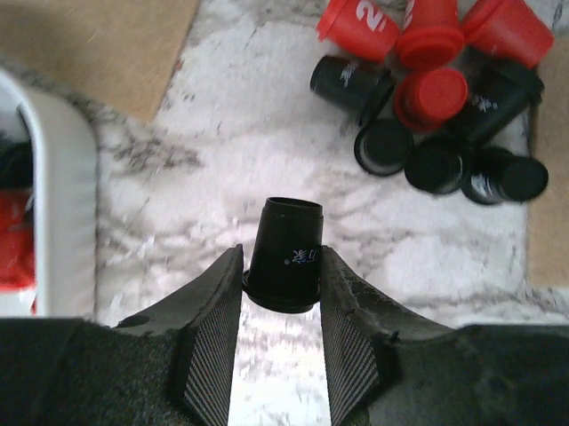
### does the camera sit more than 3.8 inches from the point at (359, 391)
no

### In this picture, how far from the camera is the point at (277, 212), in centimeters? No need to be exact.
13 centimeters

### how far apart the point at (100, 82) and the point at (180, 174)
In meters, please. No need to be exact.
0.08 meters

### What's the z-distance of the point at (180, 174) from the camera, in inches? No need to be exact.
10 inches

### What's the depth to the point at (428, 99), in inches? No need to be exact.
7 inches

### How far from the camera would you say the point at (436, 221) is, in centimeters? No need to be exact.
23 centimeters

